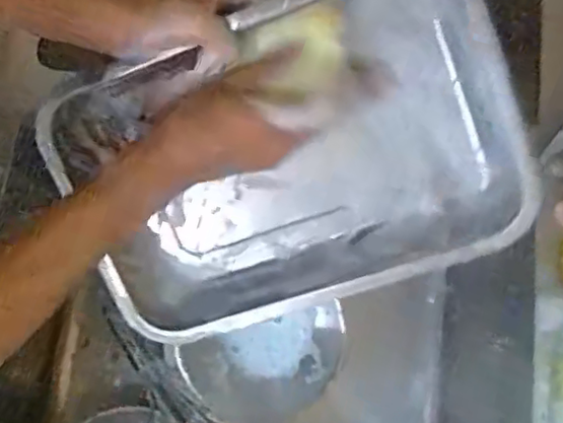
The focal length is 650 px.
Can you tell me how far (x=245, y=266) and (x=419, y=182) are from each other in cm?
15.0

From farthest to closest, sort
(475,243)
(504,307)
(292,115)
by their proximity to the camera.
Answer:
(504,307) → (475,243) → (292,115)

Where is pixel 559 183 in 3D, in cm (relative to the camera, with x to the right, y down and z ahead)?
(26.2, -2.8, 61.6)

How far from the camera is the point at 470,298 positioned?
2.824ft

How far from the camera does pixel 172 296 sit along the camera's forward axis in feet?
1.744

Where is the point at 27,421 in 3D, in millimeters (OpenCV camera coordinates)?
(-303, 248, 803)

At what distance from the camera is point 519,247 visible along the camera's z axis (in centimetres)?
83.2

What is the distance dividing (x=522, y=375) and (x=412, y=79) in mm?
523

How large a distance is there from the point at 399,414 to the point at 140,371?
0.342 metres

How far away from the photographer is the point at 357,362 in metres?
0.927

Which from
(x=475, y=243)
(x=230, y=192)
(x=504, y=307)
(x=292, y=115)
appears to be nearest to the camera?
(x=292, y=115)

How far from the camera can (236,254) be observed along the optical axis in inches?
20.45

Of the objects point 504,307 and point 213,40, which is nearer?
point 213,40

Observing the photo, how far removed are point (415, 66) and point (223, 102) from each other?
14.0 cm

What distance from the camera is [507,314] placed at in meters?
0.839

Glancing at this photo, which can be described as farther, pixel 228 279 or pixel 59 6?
pixel 228 279

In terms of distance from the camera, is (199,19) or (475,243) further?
(475,243)

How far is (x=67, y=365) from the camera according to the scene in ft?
2.782

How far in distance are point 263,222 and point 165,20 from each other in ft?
0.578

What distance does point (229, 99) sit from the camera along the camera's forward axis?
16.09 inches

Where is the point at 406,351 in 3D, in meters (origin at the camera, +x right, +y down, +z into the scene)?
(0.168, 0.186, 0.905)

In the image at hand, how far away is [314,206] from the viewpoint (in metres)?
0.495

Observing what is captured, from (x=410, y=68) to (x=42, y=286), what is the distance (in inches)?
10.95
